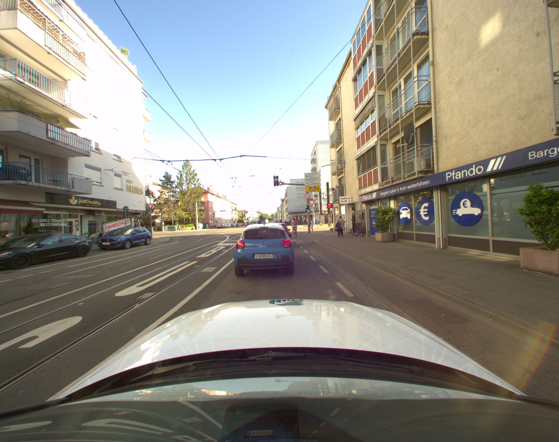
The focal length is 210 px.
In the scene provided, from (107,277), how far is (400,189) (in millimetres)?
11870

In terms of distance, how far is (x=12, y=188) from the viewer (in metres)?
12.0

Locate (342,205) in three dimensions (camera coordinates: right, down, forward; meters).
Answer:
(5.72, -1.34, 20.38)

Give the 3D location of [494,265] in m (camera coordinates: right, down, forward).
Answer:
(5.34, 1.15, 5.30)

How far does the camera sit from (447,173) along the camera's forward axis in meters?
7.25

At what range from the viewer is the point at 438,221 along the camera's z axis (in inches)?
325

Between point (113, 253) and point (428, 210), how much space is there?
58.7 feet

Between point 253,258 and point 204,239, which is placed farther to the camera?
point 204,239

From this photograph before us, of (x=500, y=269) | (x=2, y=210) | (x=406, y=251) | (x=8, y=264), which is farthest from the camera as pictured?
(x=2, y=210)

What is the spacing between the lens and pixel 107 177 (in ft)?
62.0

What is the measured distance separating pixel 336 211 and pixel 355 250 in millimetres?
14282

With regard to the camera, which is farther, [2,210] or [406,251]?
[2,210]

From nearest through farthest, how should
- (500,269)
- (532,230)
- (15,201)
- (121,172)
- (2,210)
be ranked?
(532,230) → (500,269) → (2,210) → (15,201) → (121,172)

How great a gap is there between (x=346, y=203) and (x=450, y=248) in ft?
36.0

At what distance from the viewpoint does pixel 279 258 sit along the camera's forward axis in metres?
5.82

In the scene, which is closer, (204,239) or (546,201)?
(546,201)

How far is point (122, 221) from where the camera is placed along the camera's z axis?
889 inches

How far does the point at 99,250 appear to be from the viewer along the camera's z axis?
47.8 ft

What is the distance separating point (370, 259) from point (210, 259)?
6292 mm

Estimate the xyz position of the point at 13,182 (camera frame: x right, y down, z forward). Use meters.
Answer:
(-14.40, -1.94, 11.15)

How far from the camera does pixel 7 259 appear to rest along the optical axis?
864cm

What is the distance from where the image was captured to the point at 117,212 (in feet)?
72.2

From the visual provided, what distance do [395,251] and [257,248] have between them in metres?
5.74
